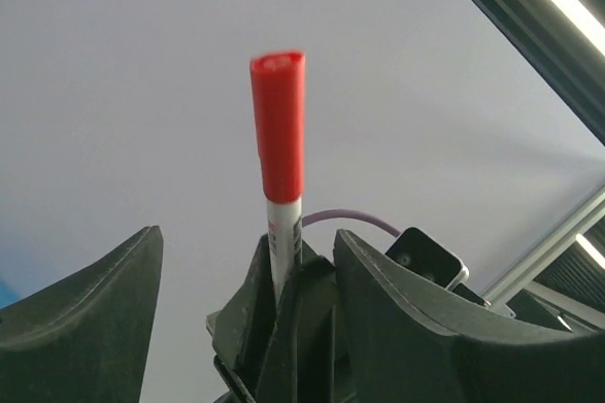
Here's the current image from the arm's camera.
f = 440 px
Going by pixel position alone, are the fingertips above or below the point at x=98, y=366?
Above.
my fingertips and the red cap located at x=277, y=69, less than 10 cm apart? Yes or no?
Yes.
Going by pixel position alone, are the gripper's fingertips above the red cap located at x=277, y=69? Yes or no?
No.
